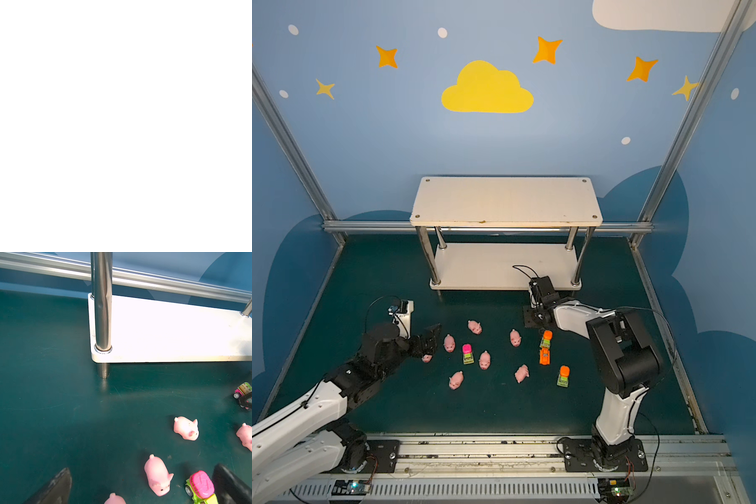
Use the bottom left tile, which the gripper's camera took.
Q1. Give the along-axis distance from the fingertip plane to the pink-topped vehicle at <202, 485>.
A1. The approach-axis offset between the TCP and the pink-topped vehicle at <202, 485> is 55 millimeters.

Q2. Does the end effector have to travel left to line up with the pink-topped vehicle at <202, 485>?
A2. Nope

